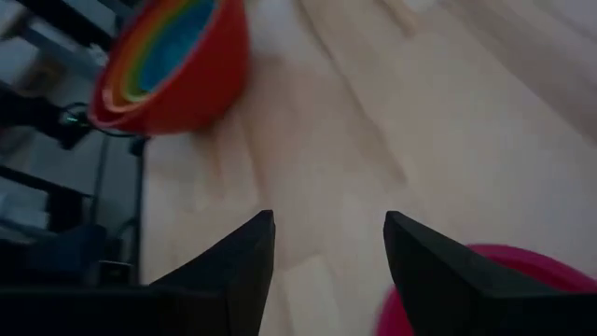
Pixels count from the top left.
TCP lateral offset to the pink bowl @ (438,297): right: 2.2 cm
